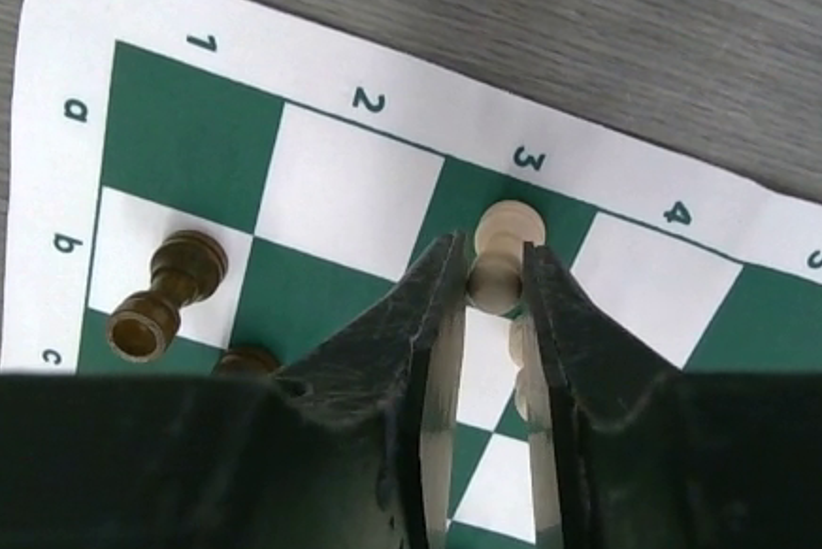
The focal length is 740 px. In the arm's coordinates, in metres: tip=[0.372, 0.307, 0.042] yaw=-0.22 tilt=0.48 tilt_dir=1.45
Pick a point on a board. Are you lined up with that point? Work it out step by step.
Board: pixel (181, 123)
Where the gripper would land: (494, 232)
Offset right in the picture ≈ -0.070 m
Offset up in the picture ≈ 0.020 m
Picture right, in the arm's axes = (cos(yaw), sin(yaw)) = (cos(-0.22), sin(-0.22)) = (0.976, -0.218)
Picture up, in the arm's axes = (-sin(yaw), cos(yaw)) = (0.218, 0.976)
Move = offset right * picture right + offset up * picture up = -0.070 * (0.976, -0.218) + 0.020 * (0.218, 0.976) = (-0.064, 0.035) m
New position = tip + move = (0.372, 0.307) + (-0.064, 0.035) = (0.308, 0.342) m
Length of the move = sqrt((-0.064)^2 + 0.035^2) = 0.073 m
Lined up (within 0.02 m)? 0.073 >= 0.02, so no
